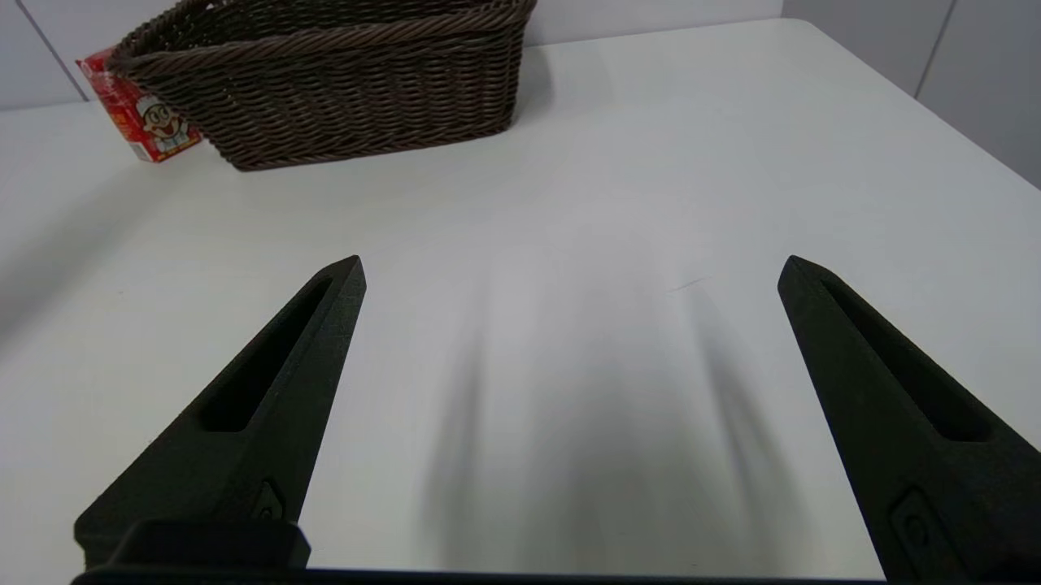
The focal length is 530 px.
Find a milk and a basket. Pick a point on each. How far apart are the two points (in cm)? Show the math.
Milk: pixel (144, 122), depth ≈ 42.8 cm
Basket: pixel (325, 90), depth ≈ 36.2 cm
Offset across the image ≈ 17.4 cm
Depth offset = 42.8 - 36.2 = 6.6 cm
Straight-line distance = sqrt(offset across the image^2 + depth offset^2) = sqrt(17.4^2 + 6.6^2) = 18.6 cm
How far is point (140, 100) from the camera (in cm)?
42.1
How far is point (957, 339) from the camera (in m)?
0.223
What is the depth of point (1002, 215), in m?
0.278
